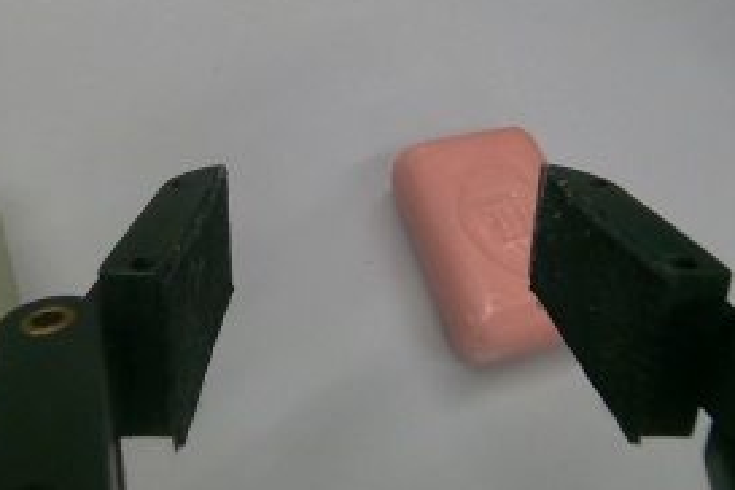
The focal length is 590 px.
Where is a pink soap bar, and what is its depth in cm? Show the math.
Pixel: (464, 179)
Endpoints: (465, 135), (485, 363)
Apparent span = sqrt((485 - 465)^2 + (363 - 135)^2) = 229 px
Physical span ≈ 8.0 cm
Depth = focal length * physical span / apparent span = 590 * 8.0 / 229 = 20.6 cm
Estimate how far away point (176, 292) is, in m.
0.074
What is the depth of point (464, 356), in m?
0.184
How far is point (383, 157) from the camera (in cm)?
23.7
